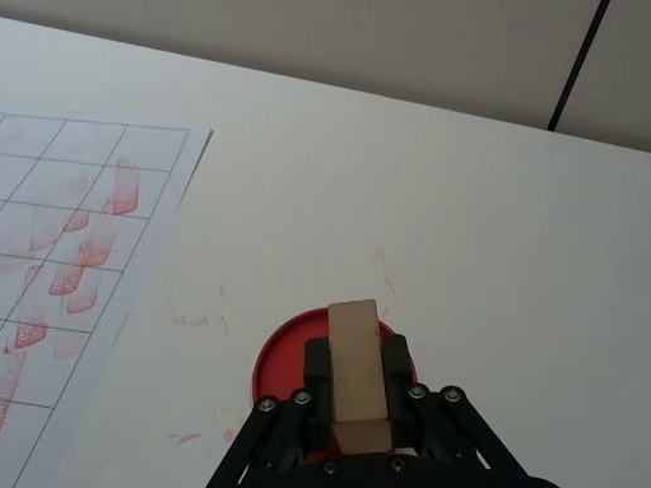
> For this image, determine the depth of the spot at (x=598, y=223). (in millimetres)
262
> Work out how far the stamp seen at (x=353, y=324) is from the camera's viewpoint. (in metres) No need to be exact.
0.17
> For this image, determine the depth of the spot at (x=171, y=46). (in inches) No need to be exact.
13
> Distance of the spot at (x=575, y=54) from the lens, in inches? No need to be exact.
11
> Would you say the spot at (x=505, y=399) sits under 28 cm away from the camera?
yes
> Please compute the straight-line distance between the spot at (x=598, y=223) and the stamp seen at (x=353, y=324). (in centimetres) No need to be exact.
17
